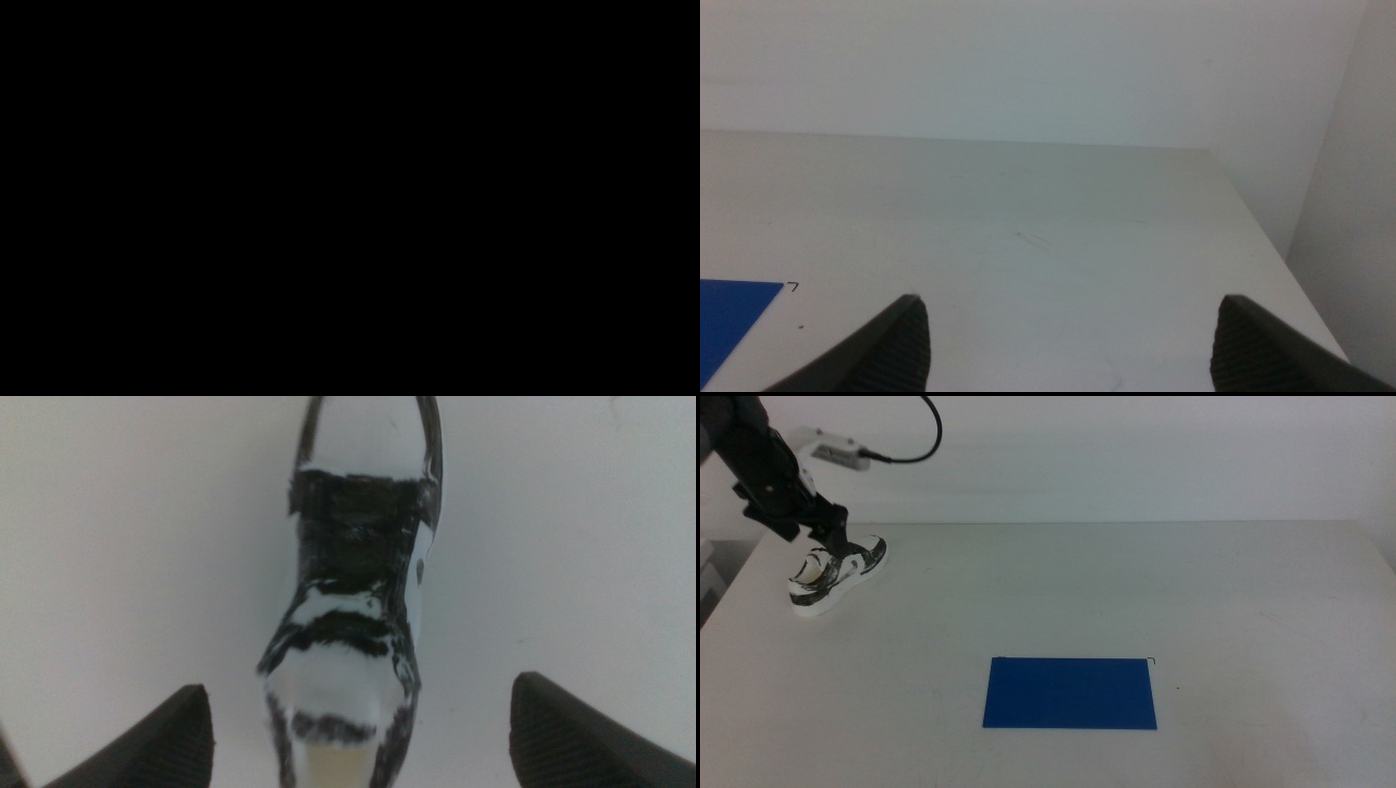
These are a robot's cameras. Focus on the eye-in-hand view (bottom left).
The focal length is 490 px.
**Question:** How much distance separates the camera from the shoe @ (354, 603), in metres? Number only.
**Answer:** 0.148

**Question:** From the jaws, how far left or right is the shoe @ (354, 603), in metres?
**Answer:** 0.002 left

